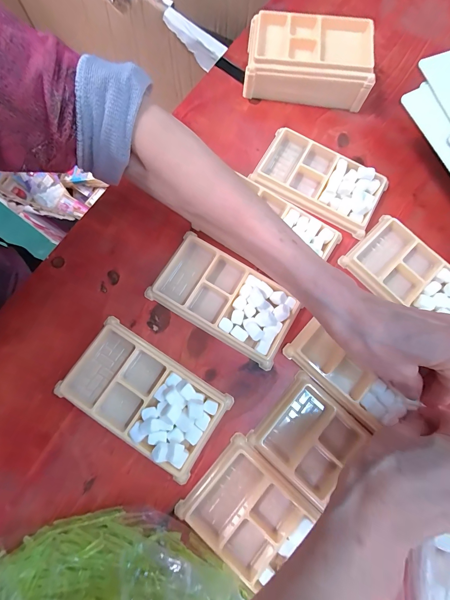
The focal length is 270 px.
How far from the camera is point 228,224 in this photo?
0.654 feet

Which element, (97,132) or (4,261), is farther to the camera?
(4,261)

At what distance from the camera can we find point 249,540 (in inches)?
8.58

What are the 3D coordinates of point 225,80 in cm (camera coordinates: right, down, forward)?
(0.1, -27.1, 33.0)

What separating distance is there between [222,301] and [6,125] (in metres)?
0.20

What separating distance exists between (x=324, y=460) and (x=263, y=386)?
0.265 ft

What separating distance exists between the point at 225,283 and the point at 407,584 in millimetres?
280

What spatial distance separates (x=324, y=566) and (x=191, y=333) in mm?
177

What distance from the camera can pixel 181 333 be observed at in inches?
9.98

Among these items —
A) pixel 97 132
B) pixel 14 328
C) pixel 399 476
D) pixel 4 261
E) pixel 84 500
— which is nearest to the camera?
pixel 399 476

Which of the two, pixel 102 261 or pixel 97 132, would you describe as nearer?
pixel 97 132

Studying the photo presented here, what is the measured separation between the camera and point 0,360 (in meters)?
0.24

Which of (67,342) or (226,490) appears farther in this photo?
(67,342)

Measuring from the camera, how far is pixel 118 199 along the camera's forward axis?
287mm

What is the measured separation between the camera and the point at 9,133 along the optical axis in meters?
0.17

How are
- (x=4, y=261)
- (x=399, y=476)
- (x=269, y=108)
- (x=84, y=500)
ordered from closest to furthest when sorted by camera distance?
(x=399, y=476) < (x=84, y=500) < (x=269, y=108) < (x=4, y=261)

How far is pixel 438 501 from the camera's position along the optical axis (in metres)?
0.16

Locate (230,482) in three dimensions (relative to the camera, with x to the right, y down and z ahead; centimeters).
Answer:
(0.5, 15.4, 22.6)

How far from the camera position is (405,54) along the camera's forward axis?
362mm

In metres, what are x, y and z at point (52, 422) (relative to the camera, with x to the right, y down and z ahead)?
(-0.149, 0.106, 0.231)

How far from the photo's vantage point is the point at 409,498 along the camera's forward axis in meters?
0.15

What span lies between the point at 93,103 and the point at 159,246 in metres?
0.13

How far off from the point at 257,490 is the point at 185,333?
0.474 feet
